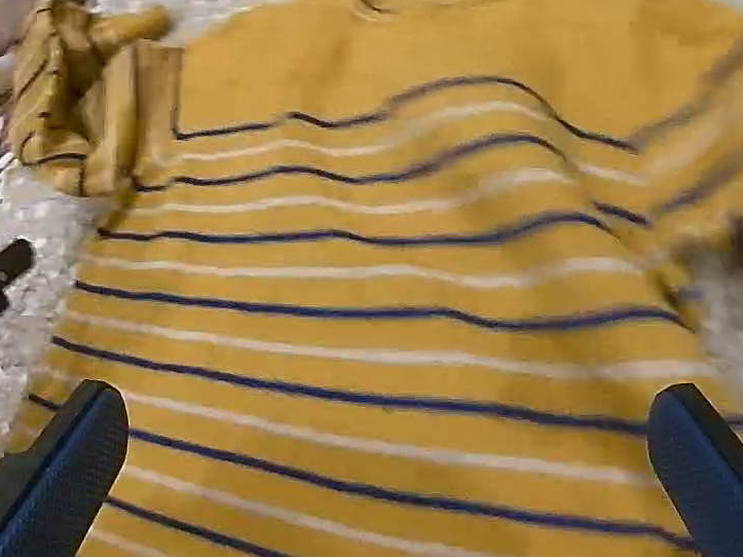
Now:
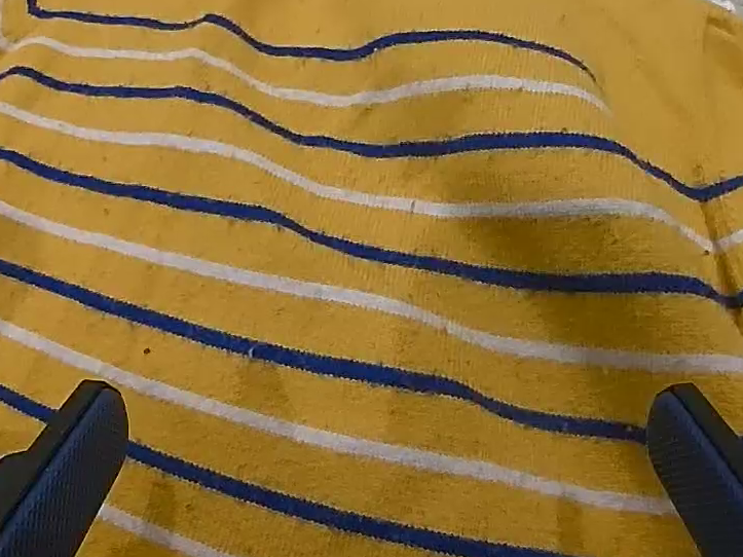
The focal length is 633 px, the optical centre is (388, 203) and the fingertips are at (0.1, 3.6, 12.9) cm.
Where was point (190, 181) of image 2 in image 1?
[290, 223]
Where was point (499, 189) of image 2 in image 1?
[474, 182]
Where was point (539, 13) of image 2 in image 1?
[512, 42]
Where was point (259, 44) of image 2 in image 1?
[324, 124]
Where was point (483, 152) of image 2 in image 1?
[464, 160]
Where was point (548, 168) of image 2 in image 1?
[499, 161]
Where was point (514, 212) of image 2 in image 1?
[483, 194]
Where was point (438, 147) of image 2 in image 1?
[438, 163]
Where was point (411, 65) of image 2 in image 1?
[421, 111]
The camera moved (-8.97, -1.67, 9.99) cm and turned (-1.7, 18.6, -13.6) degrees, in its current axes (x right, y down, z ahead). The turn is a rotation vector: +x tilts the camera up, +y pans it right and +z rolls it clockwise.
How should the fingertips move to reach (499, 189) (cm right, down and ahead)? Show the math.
In image 1: (474, 182)
Lens distortion: small
With the camera's turn undone = (474, 182) rotated by (1.7, -18.6, 13.6) degrees = (273, 159)
Disparity in x = 273 − 499 = -226 px
Pixels from centre = 273 − 388 = -115 px
Depth = (focal length × move right − pixels from centre × move ahead) ÷ disparity = (633 × (-8.97) − (-115) × 9.99) ÷ (-226) = (-5678.01 − (-1148.85)) ÷ (-226) = -4529.16 ÷ (-226) = 20.0 cm
Right of the camera = (x − centre x) × depth ÷ focal length = (499 − 388) × 20.0 ÷ 633 = 3.5 cm
Down from the camera = (y − centre y) × depth ÷ focal length = (189 − 203) × 20.0 ÷ 633 = -0.4 cm
Offset = (right, down, depth) − fingertips = (3.5, -0.4, 20.0) − (0.1, 3.6, 12.9) = (3.4, -4.0, 7.1) cm
If I closed now, would that point be between the fingertips? no
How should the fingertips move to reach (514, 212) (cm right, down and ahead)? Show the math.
In image 1: (483, 194)
Lens distortion: small
With the camera's turn undone = (483, 194) rotated by (1.7, -18.6, 13.6) degrees = (279, 173)
Disparity in x = 279 − 514 = -235 px
Pixels from centre = 279 − 388 = -109 px
Depth = (focal length × move right − pixels from centre × move ahead) ÷ disparity = (633 × (-8.97) − (-109) × 9.99) ÷ (-235) = (-5678.01 − (-1088.91)) ÷ (-235) = -4589.1 ÷ (-235) = 19.5 cm
Right of the camera = (x − centre x) × depth ÷ focal length = (514 − 388) × 19.5 ÷ 633 = 3.9 cm
Down from the camera = (y − centre y) × depth ÷ focal length = (212 − 203) × 19.5 ÷ 633 = 0.3 cm
Offset = (right, down, depth) − fingertips = (3.9, 0.3, 19.5) − (0.1, 3.6, 12.9) = (3.8, -3.3, 6.6) cm
If I closed now, would that point be between the fingertips? no
